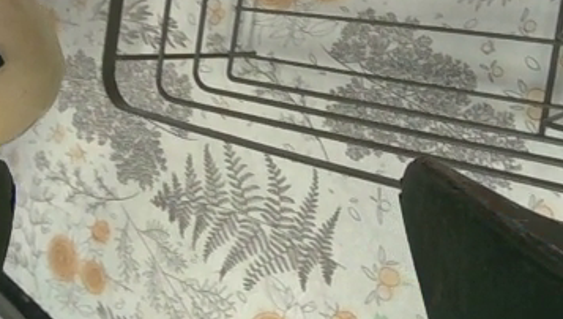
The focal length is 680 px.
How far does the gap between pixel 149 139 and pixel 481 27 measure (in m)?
0.257

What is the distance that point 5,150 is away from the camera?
2.013ft

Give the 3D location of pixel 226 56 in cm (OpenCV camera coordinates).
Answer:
(-3.9, -7.2, 46.7)

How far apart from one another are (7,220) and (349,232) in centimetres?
30.5

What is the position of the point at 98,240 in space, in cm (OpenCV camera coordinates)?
(-15.0, 6.6, 55.2)

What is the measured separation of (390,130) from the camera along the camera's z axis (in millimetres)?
409

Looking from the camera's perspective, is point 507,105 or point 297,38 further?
point 297,38

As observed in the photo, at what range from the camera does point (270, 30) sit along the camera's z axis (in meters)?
0.450

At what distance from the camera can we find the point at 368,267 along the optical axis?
0.424 metres

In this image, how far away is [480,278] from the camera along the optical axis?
0.370ft

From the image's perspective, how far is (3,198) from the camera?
5.48 inches

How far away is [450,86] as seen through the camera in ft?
1.274

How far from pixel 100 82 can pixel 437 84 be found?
27.8 cm

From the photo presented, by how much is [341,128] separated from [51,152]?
0.282 meters

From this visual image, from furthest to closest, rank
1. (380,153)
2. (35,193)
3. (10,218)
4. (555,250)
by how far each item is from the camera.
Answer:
(35,193)
(380,153)
(10,218)
(555,250)

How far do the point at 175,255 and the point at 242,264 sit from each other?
0.196ft

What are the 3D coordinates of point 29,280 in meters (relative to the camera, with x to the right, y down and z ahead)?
(-0.227, 0.108, 0.605)

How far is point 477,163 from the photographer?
1.260 ft

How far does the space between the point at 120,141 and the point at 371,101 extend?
0.216 m

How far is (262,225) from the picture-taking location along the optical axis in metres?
0.464

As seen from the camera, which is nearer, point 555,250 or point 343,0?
point 555,250

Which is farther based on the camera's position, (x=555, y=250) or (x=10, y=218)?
(x=10, y=218)

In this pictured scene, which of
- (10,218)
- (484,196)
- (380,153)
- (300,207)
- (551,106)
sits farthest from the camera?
(300,207)
